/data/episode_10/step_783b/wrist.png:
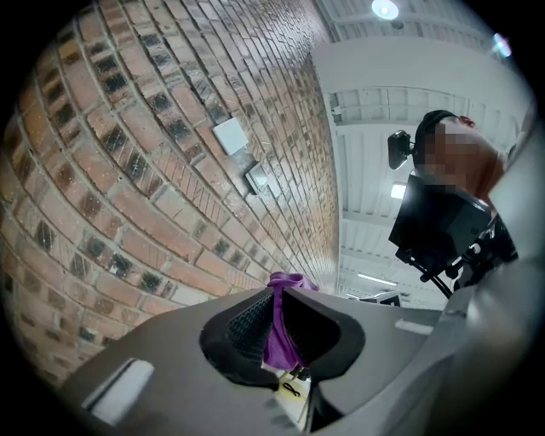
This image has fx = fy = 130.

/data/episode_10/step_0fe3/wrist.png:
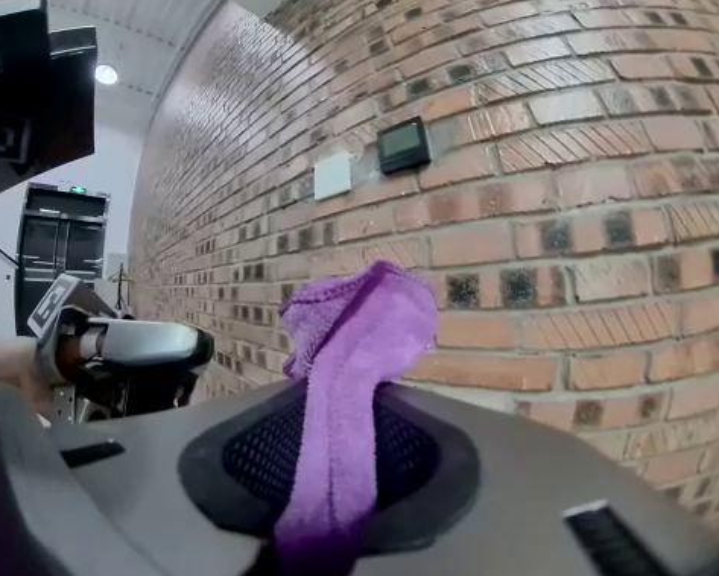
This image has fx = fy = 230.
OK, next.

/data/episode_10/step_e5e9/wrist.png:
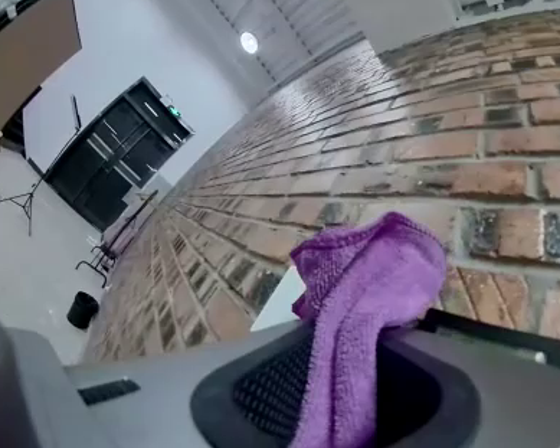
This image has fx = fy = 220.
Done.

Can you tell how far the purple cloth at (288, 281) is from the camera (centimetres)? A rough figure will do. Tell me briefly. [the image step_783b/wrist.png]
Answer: Roughly 18 centimetres from the viewpoint.
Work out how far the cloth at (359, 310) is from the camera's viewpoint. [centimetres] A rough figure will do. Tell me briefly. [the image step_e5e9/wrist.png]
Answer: Depth: 9 centimetres.
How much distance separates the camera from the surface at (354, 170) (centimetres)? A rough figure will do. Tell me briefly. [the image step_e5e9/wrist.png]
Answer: I'd estimate 30 centimetres.
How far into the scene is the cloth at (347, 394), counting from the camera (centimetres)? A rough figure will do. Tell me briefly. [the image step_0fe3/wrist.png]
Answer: 9 centimetres or so.
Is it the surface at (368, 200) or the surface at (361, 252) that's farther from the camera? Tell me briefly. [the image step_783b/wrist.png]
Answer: The surface at (361, 252) is more distant.
